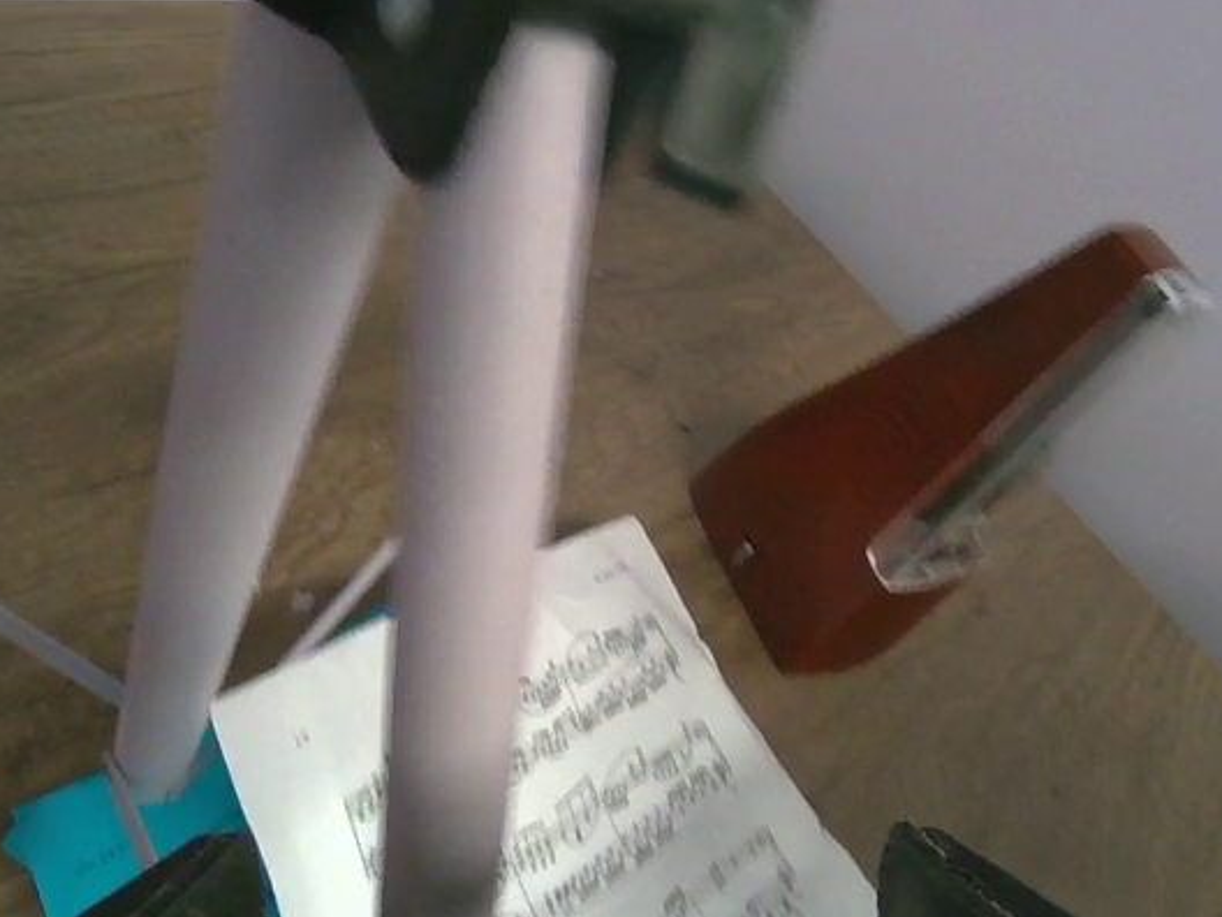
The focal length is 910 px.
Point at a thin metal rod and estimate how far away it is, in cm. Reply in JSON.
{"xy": [501, 269], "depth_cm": 6.5}
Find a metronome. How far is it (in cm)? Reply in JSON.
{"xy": [845, 510], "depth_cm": 36.6}
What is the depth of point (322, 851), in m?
0.234
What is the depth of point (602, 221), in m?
0.534
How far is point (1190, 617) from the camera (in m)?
0.611
